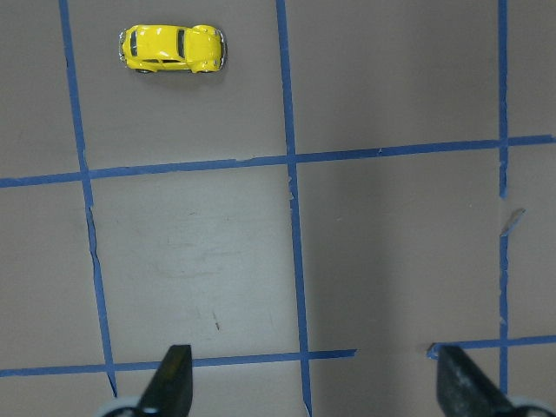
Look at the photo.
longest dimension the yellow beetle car approx. 112 mm
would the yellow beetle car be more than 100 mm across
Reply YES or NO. NO
